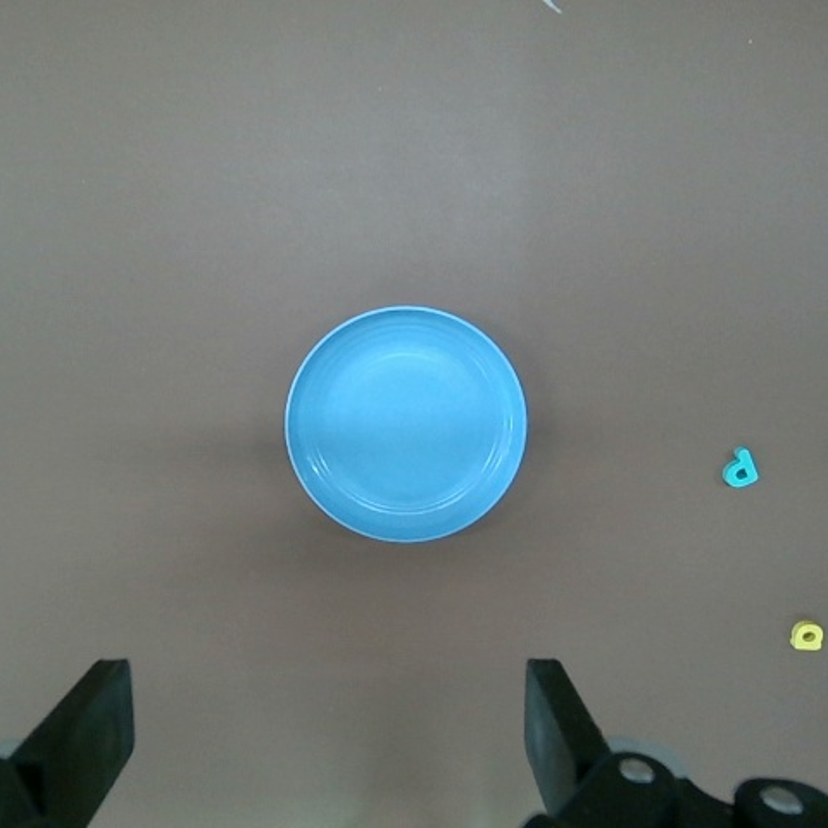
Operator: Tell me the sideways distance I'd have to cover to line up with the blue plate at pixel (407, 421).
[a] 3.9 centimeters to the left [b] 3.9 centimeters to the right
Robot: b
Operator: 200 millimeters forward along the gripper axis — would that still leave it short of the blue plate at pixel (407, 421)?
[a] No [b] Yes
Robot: b
